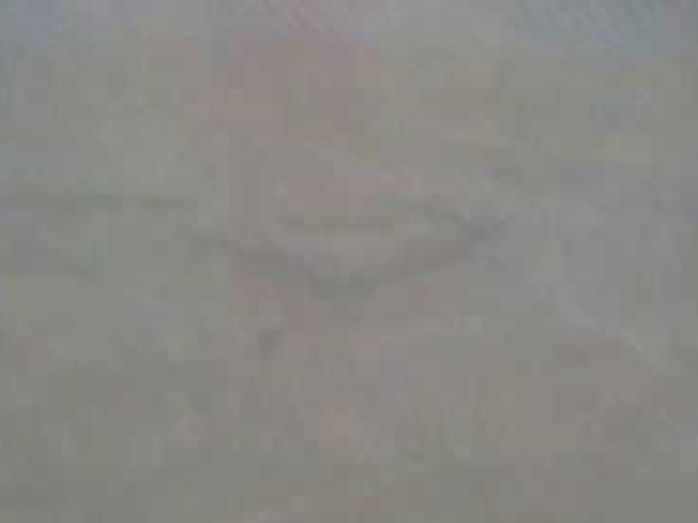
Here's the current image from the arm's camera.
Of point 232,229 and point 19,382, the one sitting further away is point 232,229.
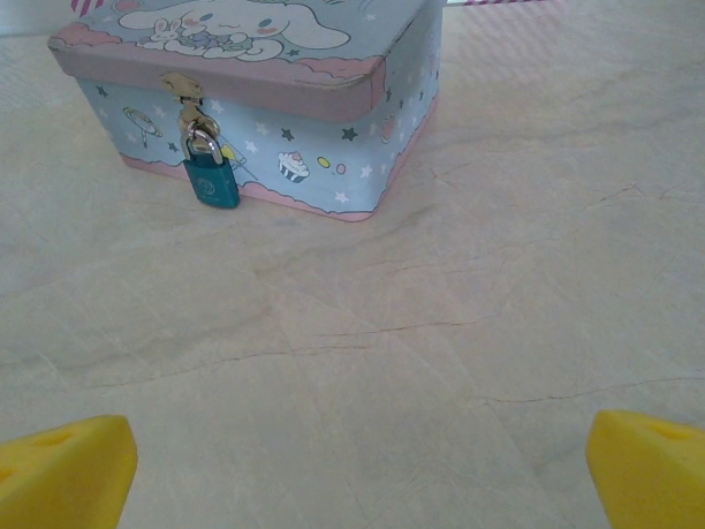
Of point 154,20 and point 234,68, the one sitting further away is point 154,20.
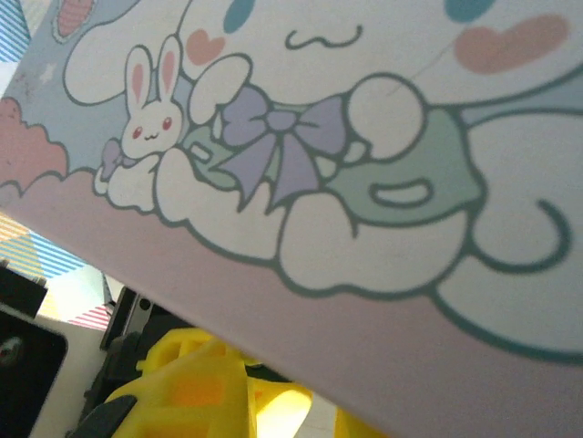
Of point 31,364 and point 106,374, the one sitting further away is point 106,374.
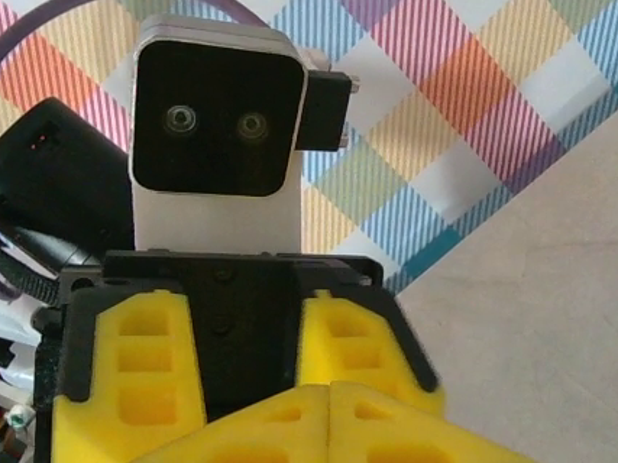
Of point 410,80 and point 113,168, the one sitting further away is point 410,80.
